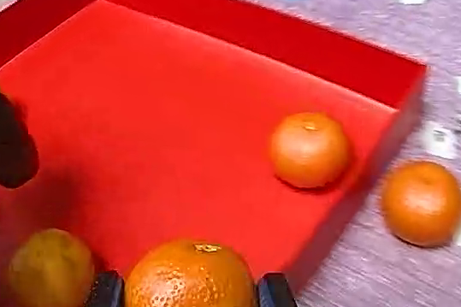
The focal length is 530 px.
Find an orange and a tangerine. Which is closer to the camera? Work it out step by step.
Orange: at (190, 294), depth: about 10.6 cm
Tangerine: at (309, 148), depth: about 20.3 cm
Compare the depths: 10.6 < 20.3
Closer: orange
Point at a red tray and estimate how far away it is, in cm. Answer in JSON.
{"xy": [151, 90], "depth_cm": 27.5}
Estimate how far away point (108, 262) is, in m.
0.207
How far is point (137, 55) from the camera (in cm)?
29.8
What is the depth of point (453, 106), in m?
0.237
